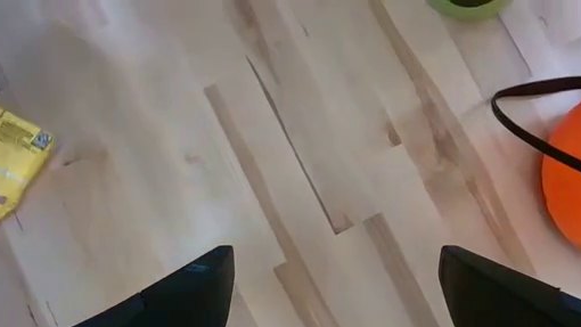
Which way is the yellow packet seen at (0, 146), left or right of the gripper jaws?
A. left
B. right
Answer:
A. left
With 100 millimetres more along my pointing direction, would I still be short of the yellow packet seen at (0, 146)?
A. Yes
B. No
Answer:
A. Yes
